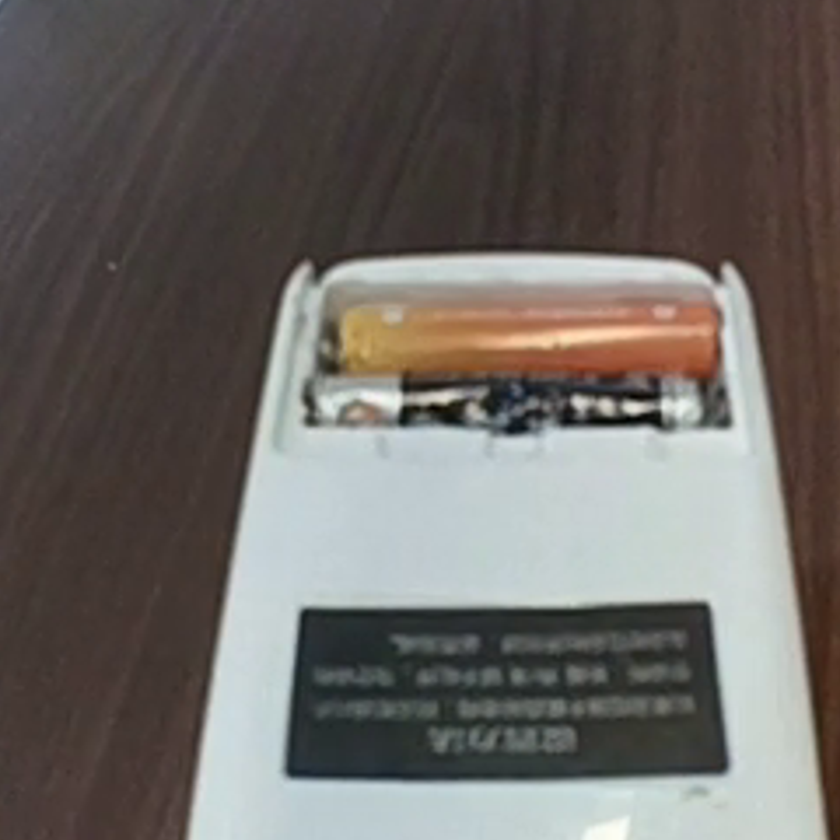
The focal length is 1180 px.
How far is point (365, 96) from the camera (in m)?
0.347
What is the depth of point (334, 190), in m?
0.322
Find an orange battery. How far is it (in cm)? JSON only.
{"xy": [502, 327], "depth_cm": 13.2}
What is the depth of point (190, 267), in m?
0.335
